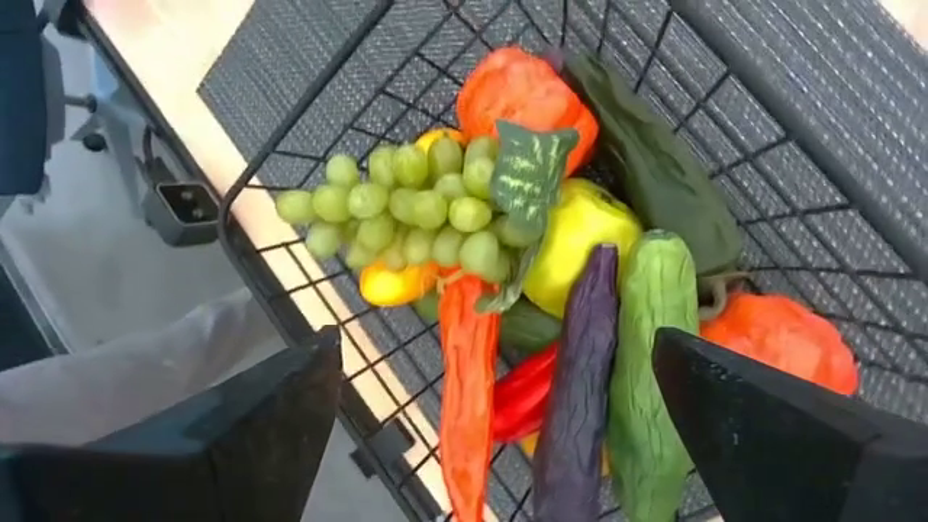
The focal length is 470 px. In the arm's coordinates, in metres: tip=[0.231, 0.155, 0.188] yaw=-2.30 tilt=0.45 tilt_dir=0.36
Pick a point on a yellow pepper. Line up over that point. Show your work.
Yellow pepper: at (590, 219)
Where the gripper would land: (585, 267)
Error right in the image ≈ 0.000 m
Error up in the image ≈ 0.021 m
Image right, in the arm's axes = (cos(yaw), sin(yaw)) = (cos(-2.30), sin(-2.30)) = (-0.666, -0.746)
Image up, in the arm's axes = (-sin(yaw), cos(yaw)) = (0.746, -0.666)
Move = error right × image right + error up × image up = 0.000 × (-0.666, -0.746) + 0.021 × (0.746, -0.666) = (0.016, -0.014) m
Goal = tip + move = (0.231, 0.155) + (0.016, -0.014) = (0.247, 0.141) m
Distance to move = √(0.016² + (-0.014)²) = 0.021 m
Lined up before the move (within 0.02 m)? 0.021 ≥ 0.02, so no
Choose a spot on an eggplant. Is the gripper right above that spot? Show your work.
Eggplant: at (569, 454)
Where the gripper would land: (585, 267)
Error right in the image ≈ -0.001 m
Error up in the image ≈ -0.085 m
Image right, in the arm's axes = (cos(yaw), sin(yaw)) = (cos(-2.30), sin(-2.30)) = (-0.666, -0.746)
Image up, in the arm's axes = (-sin(yaw), cos(yaw)) = (0.746, -0.666)
Move = error right × image right + error up × image up = -0.001 × (-0.666, -0.746) + (-0.085) × (0.746, -0.666) = (-0.063, 0.057) m
Goal = tip + move = (0.231, 0.155) + (-0.063, 0.057) = (0.168, 0.212) m
Distance to move = √((-0.063)² + 0.057²) = 0.085 m
Lined up (within 0.02 m)? 0.085 ≥ 0.02, so no
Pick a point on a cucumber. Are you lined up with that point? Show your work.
Cucumber: at (648, 457)
Where the gripper would land: (585, 267)
Error right in the image ≈ 0.034 m
Error up in the image ≈ -0.081 m
Image right, in the arm's axes = (cos(yaw), sin(yaw)) = (cos(-2.30), sin(-2.30)) = (-0.666, -0.746)
Image up, in the arm's axes = (-sin(yaw), cos(yaw)) = (0.746, -0.666)
Move = error right × image right + error up × image up = 0.034 × (-0.666, -0.746) + (-0.081) × (0.746, -0.666) = (-0.083, 0.029) m
Goal = tip + move = (0.231, 0.155) + (-0.083, 0.029) = (0.148, 0.184) m
Distance to move = √((-0.083)² + 0.029²) = 0.088 m
Lined up (within 0.02 m)? 0.088 ≥ 0.02, so no
